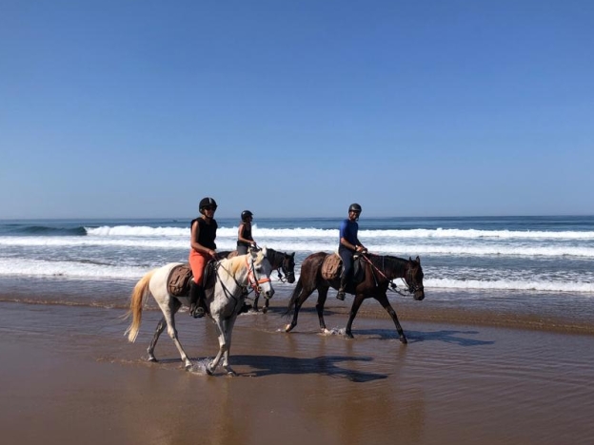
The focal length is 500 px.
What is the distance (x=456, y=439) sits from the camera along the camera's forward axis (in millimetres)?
4442

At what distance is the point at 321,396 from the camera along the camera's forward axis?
5.65 metres

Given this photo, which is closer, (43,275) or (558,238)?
(43,275)

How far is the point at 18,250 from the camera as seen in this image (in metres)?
27.2

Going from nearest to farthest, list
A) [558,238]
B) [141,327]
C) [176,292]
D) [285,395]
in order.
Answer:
[285,395] → [176,292] → [141,327] → [558,238]

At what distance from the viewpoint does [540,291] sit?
1291 cm

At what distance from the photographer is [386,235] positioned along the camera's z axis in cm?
4334

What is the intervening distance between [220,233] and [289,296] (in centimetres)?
3451

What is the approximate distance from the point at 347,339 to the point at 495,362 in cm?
267

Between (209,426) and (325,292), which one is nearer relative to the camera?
(209,426)

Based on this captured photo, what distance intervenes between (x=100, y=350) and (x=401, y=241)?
30156mm

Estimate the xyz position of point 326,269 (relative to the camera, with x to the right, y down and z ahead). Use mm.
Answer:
(555, 905, 9435)

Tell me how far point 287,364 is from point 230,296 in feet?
4.93

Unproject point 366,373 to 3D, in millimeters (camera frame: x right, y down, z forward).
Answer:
(948, 2047, 6644)

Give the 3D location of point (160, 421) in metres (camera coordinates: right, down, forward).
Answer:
(-1.35, 1.98, 4.87)

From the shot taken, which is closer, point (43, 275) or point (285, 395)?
point (285, 395)

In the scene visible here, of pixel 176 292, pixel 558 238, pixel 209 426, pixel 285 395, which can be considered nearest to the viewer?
pixel 209 426

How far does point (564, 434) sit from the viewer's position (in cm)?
455

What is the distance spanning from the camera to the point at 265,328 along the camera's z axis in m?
9.92

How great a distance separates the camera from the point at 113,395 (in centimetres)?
565

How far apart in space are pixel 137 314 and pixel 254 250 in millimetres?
2400

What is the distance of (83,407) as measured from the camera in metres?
5.23

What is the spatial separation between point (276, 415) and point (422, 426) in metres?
1.46
